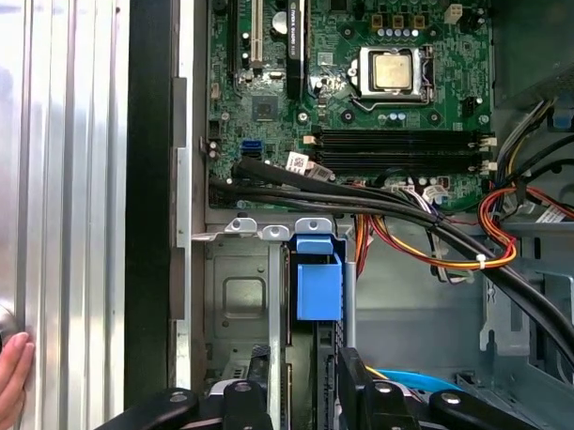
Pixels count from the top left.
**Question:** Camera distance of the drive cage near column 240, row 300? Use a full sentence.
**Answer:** The z-distance from the camera to the drive cage near column 240, row 300 is 32.6 cm.

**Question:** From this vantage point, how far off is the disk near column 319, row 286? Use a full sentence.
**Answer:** From the lens, the disk near column 319, row 286 is about 17.4 cm away.

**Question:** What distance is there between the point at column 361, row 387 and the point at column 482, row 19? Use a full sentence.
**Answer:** The actual distance between the point at column 361, row 387 and the point at column 482, row 19 is close to 33.9 cm.

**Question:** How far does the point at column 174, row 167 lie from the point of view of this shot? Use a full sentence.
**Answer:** The point at column 174, row 167 sits 16.3 cm from the camera.

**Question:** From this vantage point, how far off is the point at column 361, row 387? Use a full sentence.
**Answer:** The estimated depth of the point at column 361, row 387 from the camera is 11.0 cm.

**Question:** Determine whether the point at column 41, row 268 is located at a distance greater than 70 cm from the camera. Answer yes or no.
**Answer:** no

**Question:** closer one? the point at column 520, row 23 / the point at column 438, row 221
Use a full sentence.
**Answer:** Weighing the point at column 520, row 23 against the point at column 438, row 221 for camera distance, the nearer is the point at column 438, row 221.

